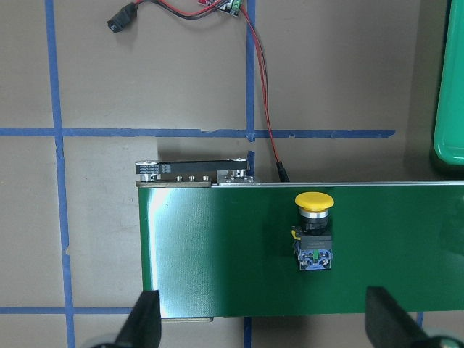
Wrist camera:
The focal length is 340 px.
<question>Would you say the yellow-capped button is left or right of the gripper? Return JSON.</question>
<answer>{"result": "right"}</answer>
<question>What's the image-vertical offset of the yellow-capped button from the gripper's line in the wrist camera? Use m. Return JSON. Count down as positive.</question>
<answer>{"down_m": -0.009}</answer>
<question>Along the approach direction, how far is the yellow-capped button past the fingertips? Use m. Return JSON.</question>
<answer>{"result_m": 0.187}</answer>
